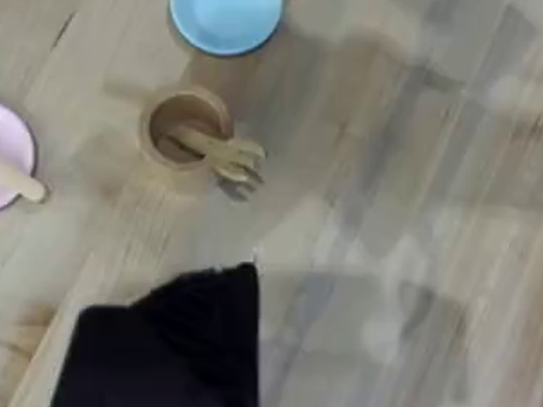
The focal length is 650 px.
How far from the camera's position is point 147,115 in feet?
1.312

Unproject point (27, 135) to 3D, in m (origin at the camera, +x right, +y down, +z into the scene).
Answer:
(-0.164, -0.046, 0.439)

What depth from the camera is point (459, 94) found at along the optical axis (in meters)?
0.476

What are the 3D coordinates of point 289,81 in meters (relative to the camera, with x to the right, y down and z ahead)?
(0.013, -0.087, 0.470)

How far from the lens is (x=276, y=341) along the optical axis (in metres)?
0.431

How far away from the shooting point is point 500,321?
44.5 centimetres

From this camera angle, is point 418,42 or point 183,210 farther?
point 418,42

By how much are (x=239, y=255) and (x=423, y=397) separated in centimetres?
15.5

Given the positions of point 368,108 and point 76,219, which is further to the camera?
point 368,108

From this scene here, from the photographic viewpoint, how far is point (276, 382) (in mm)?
426

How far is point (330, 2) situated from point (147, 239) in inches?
8.54

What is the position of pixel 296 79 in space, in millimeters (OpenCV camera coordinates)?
(18, -88, 470)

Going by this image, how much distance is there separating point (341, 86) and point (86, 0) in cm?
19.3

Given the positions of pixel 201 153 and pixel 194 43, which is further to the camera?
pixel 194 43

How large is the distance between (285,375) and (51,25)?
0.294m

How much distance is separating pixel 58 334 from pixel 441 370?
0.256 metres

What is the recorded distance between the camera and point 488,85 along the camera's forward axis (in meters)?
0.479

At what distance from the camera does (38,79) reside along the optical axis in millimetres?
458

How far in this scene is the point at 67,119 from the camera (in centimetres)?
45.4

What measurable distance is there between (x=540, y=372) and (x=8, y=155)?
1.275 feet

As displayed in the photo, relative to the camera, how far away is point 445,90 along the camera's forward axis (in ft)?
1.561
